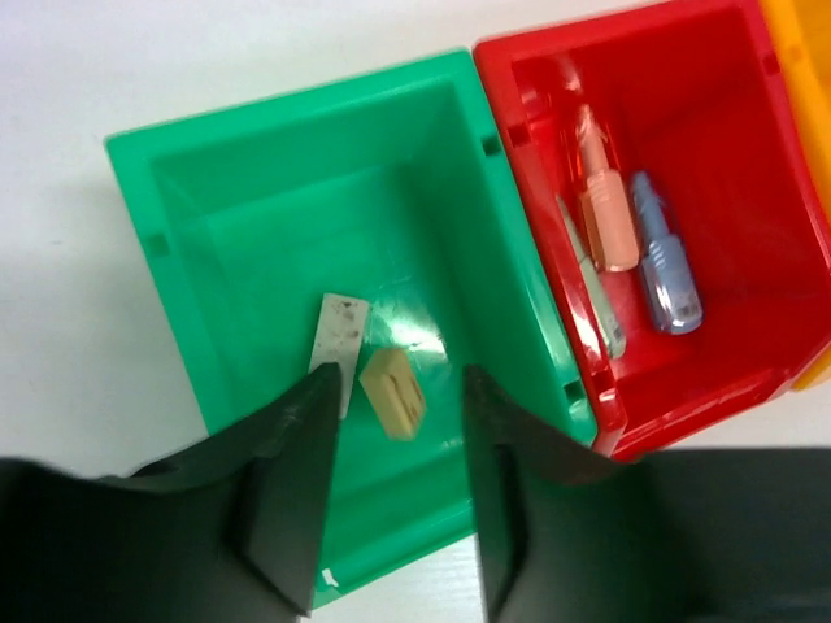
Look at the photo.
Do I correct left or right to get aligned with the yellow bin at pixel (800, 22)? Answer: right
What's the approach-axis offset to the yellow bin from the fingertips? I need it in inches. Leave out the unit. Answer: 5.0
